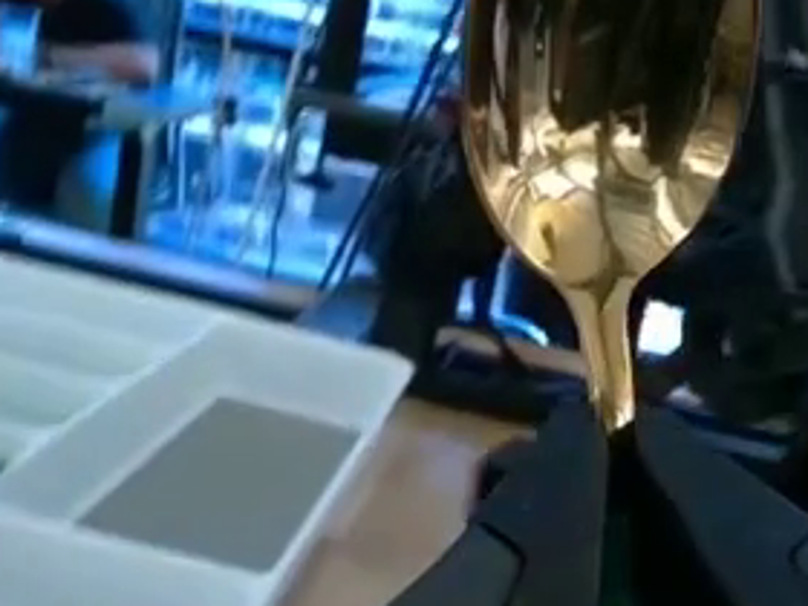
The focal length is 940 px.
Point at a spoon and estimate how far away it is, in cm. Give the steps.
Location: (607, 59)
Opposite edges: (459, 61), (745, 118)
Size in pixels = sqrt((745 - 459)^2 + (118 - 61)^2) = 292 px
Real size: about 3.6 cm
Distance = focal length * real size / size in pixels = 940 * 3.6 / 292 = 11.6 cm
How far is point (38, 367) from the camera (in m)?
0.48
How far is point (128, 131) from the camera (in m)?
2.25
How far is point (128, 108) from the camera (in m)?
2.07
